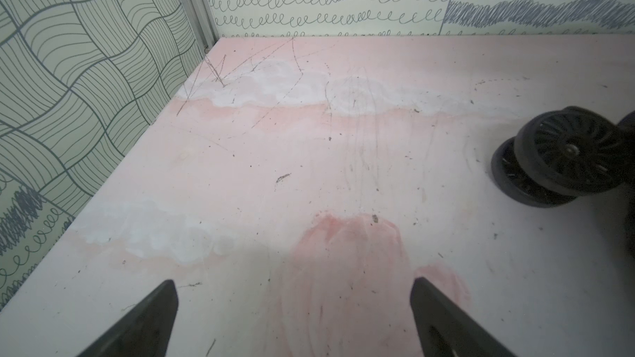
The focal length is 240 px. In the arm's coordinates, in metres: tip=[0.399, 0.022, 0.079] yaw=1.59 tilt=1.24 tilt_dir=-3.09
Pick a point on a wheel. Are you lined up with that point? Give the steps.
Wheel: at (514, 182)
Going straight down, the gripper lands at: (306, 326)
Offset right in the image ≈ 0.153 m
Offset up in the image ≈ 0.075 m
Image right, in the arm's axes = (cos(yaw), sin(yaw)) = (cos(1.59), sin(1.59)) = (-0.019, 1.000)
Image up, in the arm's axes = (-sin(yaw), cos(yaw)) = (-1.000, -0.019)
Move = offset right × image right + offset up × image up = 0.153 × (-0.019, 1.000) + 0.075 × (-1.000, -0.019) = (-0.078, 0.152) m
New position = tip + move = (0.399, 0.022) + (-0.078, 0.152) = (0.321, 0.174) m
Distance to move = √((-0.078)² + 0.152²) = 0.171 m
Lined up (within 0.02 m)? 0.171 ≥ 0.02, so no
